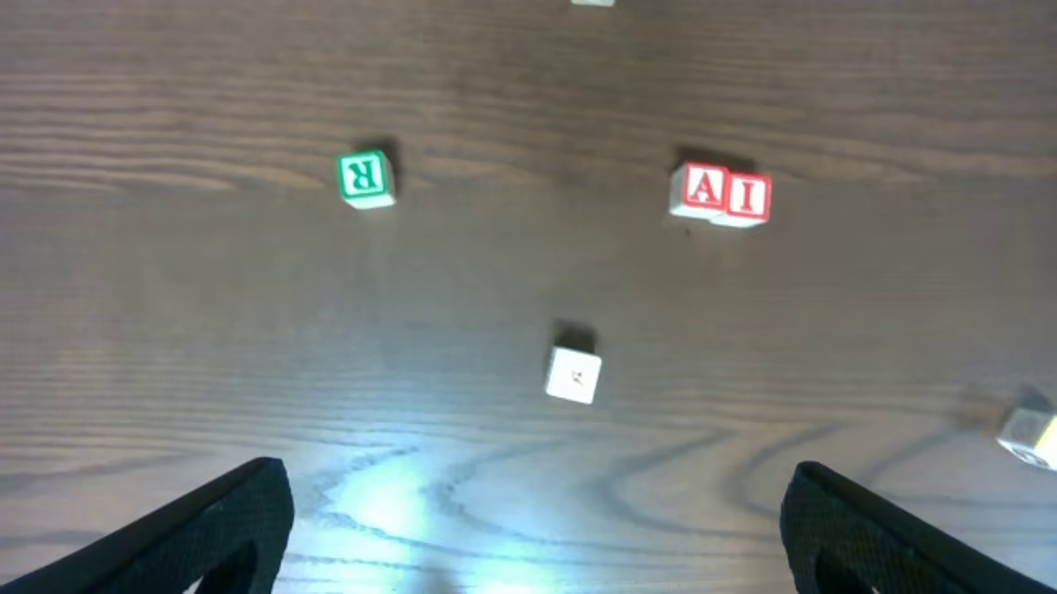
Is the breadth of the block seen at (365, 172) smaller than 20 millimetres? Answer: No
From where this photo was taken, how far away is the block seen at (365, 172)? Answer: 343 millimetres
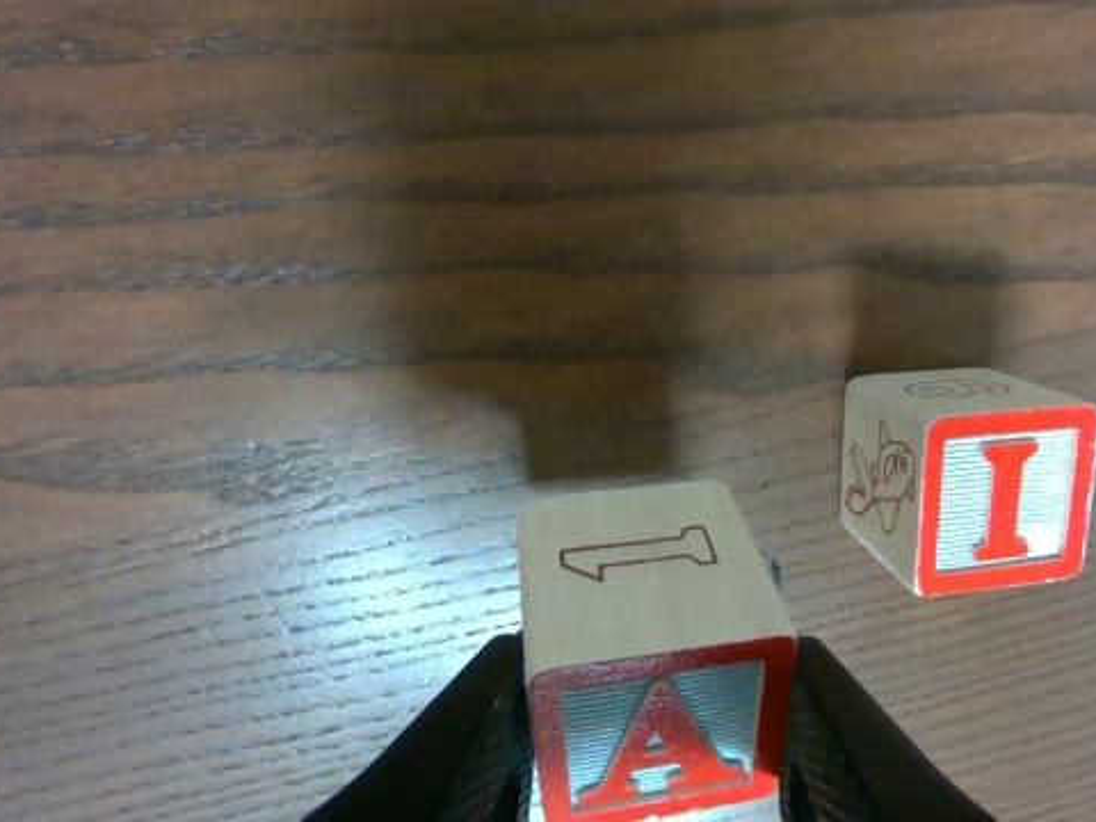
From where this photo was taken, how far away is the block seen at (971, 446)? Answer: 111 millimetres
